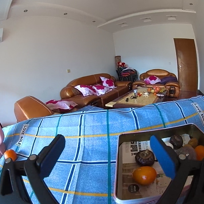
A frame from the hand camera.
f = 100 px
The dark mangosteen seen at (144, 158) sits 0.16 m from the camera.
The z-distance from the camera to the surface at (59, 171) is 0.18 m.
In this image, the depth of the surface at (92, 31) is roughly 3.12 m.
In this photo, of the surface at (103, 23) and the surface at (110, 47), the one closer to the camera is the surface at (103, 23).
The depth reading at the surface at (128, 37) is 3.72 m.
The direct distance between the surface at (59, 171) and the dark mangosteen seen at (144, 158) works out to 0.18 m.
